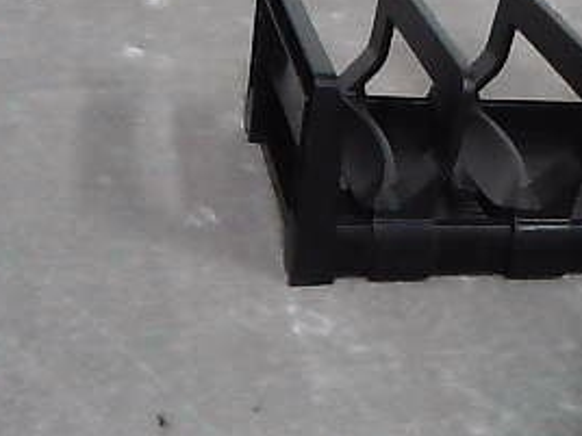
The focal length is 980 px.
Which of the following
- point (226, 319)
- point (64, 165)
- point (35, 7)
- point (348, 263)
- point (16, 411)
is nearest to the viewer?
point (16, 411)

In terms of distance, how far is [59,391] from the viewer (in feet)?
0.939

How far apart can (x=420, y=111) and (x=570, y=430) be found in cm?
17.9

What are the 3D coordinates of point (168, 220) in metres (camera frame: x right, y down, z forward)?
(-0.045, 0.001, 0.369)

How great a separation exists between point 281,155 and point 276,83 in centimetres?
2.8

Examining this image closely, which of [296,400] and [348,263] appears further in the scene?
[348,263]

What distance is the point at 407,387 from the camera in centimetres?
30.4

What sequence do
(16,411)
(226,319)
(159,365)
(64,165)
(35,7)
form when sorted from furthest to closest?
(35,7) → (64,165) → (226,319) → (159,365) → (16,411)

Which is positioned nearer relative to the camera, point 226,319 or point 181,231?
point 226,319

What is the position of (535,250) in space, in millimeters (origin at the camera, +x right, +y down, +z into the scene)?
(90, 12, 360)

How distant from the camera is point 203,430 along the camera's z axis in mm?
279

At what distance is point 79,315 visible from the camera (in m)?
0.316

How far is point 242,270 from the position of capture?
348mm

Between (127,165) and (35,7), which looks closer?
(127,165)

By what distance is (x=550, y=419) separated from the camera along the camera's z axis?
11.77 inches

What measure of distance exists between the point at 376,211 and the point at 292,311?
0.049 metres

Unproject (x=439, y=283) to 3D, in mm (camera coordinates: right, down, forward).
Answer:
(54, 24, 355)

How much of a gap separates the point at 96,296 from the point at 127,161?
3.55 inches

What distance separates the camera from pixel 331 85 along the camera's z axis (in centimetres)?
30.6

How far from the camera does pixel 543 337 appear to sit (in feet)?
1.097

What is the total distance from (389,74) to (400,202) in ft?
0.553

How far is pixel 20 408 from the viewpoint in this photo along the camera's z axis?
279 millimetres

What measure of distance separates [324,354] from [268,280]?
4.2 centimetres
